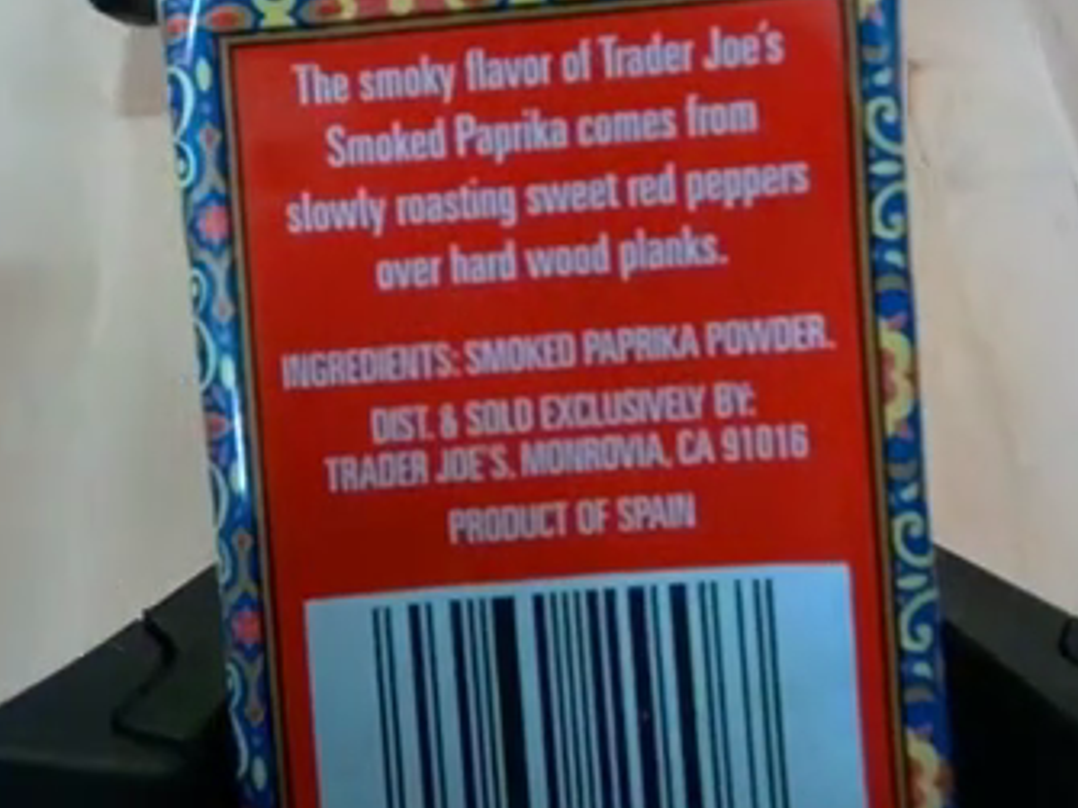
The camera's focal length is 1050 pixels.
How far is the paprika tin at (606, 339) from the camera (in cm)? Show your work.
Real size ≈ 4.1 cm
Edges: (200, 359), (913, 324)
Size in the image = √((913 − 200)² + (359 − 324)²) = 714 px
Distance from the camera = focal length × real size ÷ size in the image = 1050 × 4.1 ÷ 714 = 6.0 cm
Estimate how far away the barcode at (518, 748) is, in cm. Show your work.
Real size ≈ 3.1 cm
Edges: (319, 760), (859, 729)
Size in the image = √((859 − 319)² + (760 − 729)²) = 541 px
Distance from the camera = focal length × real size ÷ size in the image = 1050 × 3.1 ÷ 541 = 6.0 cm
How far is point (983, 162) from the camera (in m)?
0.286
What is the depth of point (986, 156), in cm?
28.7
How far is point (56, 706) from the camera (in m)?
0.062
